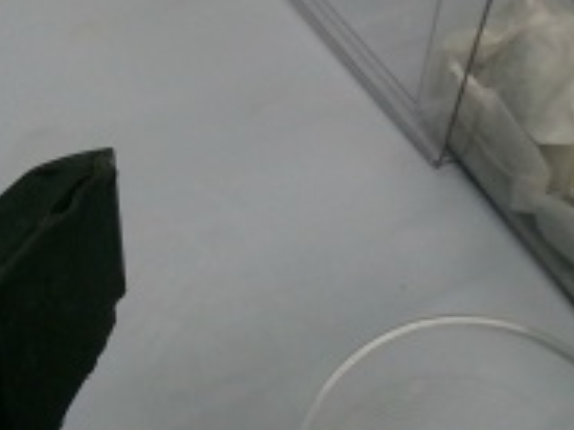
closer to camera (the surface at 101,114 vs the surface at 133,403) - The surface at 133,403
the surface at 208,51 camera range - 12 inches
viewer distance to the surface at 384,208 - 11 inches
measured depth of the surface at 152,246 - 10 inches
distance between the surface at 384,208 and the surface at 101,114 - 5 inches
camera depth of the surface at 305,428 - 9 inches
